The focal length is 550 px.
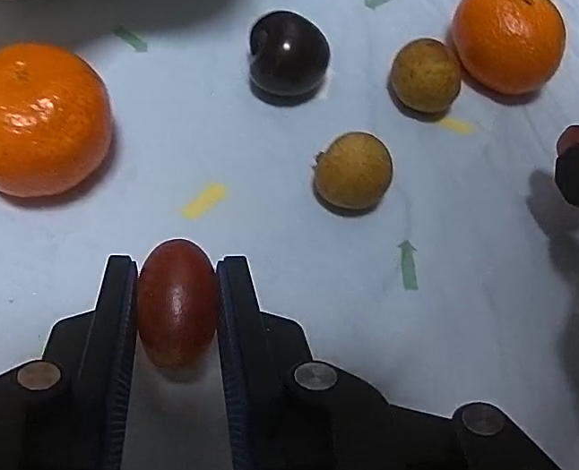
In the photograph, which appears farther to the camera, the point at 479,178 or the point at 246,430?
the point at 479,178

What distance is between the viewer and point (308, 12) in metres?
0.20

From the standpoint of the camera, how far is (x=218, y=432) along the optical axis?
0.437 ft

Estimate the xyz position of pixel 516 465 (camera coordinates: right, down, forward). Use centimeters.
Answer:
(3.1, 3.1, 6.5)

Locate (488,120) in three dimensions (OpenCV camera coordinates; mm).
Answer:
(76, -39, 193)

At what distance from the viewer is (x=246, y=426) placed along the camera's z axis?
0.250 ft

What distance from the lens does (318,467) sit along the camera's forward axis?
0.07 metres

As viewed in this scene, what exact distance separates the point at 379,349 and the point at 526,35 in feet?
0.39

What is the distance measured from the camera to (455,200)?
176mm

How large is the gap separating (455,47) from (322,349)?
13.2 cm

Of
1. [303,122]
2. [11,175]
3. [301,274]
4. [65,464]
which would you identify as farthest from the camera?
[303,122]

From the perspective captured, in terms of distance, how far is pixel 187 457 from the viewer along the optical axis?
12.9 centimetres

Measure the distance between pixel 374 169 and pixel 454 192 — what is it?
39 millimetres

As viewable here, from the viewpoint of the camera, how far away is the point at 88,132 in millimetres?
132

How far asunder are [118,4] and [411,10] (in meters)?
0.12

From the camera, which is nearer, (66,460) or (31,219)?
(66,460)

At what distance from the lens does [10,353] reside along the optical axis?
0.13m

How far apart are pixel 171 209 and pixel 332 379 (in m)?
0.09

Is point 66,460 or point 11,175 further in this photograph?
point 11,175

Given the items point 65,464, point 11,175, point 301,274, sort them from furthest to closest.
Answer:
point 301,274, point 11,175, point 65,464

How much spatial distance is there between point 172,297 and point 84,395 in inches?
1.51

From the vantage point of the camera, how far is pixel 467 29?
0.18m

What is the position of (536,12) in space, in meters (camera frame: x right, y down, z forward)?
(0.094, -0.075, 0.176)
